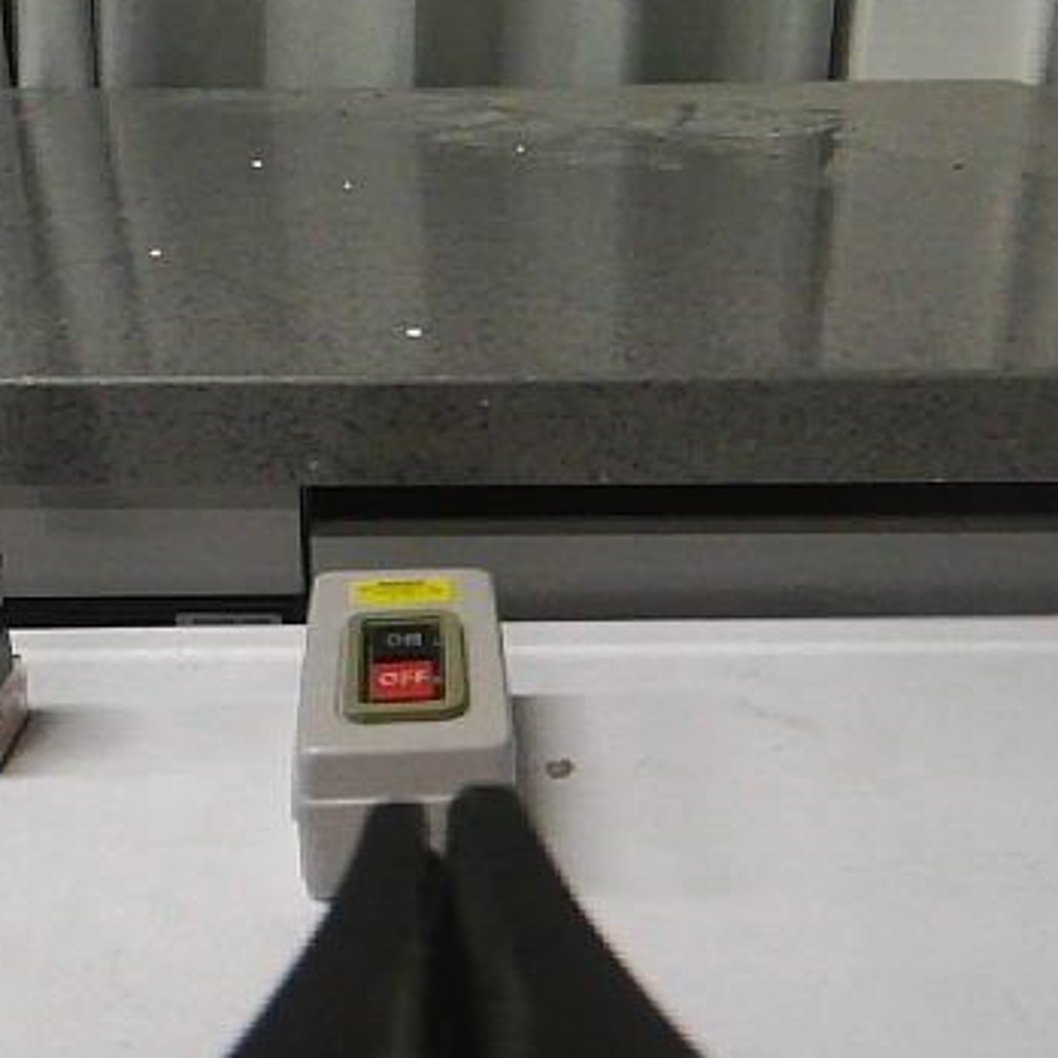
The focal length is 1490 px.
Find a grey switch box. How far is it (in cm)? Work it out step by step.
Location: (401, 689)
Endpoints: (298, 735), (510, 735)
Span in pixels = 510 - 298 = 212 px
Actual span ~ 5.6 cm
Depth = focal length * actual span / span in pixels = 1490 * 5.6 / 212 = 39.4 cm
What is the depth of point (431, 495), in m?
0.552
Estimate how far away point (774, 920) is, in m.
0.402
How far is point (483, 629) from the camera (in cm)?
44.7
